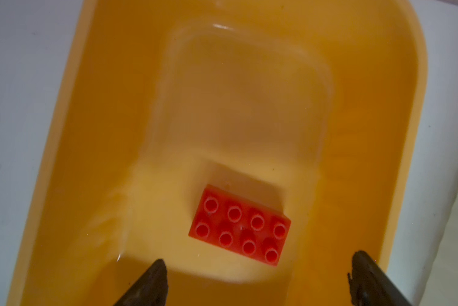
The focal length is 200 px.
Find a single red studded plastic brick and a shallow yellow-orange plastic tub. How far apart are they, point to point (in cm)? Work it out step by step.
Single red studded plastic brick: at (240, 225), depth ≈ 13.9 cm
Shallow yellow-orange plastic tub: at (74, 141), depth ≈ 9.5 cm
Difference in the image plane ≈ 9.2 cm
Depth difference = 13.9 − 9.5 = 4.4 cm
Distance = √(difference in the image plane² + depth difference²) = √(9.2² + 4.4²) = 10.2 cm
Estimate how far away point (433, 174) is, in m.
0.169
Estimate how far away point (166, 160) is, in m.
0.153
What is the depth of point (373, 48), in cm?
12.0
